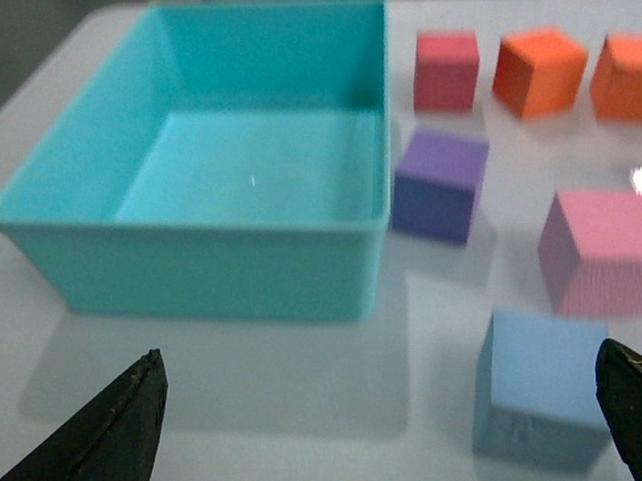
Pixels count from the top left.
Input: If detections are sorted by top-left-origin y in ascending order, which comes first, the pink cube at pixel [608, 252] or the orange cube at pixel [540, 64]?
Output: the orange cube
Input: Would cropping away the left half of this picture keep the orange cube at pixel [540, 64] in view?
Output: yes
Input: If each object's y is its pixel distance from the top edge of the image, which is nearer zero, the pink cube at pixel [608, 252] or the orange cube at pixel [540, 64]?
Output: the orange cube
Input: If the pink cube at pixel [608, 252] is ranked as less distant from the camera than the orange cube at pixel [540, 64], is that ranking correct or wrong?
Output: correct
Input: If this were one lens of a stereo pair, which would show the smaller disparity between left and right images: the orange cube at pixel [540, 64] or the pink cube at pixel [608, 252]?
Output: the orange cube
